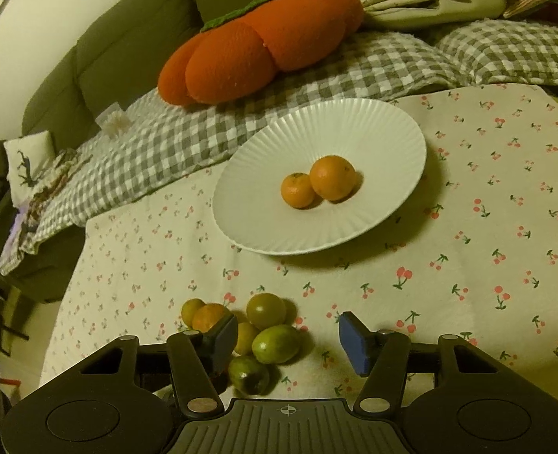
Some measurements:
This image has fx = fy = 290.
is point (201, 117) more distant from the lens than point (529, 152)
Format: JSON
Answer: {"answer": true}
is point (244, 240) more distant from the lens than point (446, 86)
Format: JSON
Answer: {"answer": false}
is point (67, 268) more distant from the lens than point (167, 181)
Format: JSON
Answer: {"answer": true}
